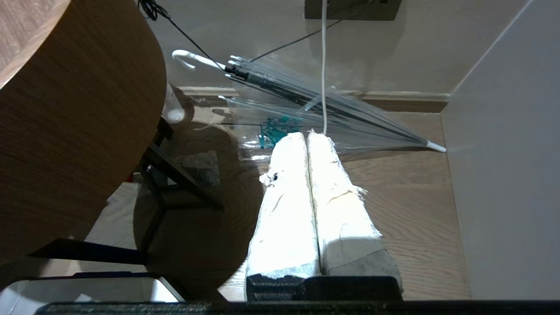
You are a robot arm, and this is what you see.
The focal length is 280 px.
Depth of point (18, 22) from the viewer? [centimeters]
It's 20.7 cm away.
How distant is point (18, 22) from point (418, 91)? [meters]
~0.796 m
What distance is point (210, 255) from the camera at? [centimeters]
About 70.8 cm.
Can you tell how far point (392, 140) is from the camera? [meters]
The camera is 0.744 m from point (392, 140).
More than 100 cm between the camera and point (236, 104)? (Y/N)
N
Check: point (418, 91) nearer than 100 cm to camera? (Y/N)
Y
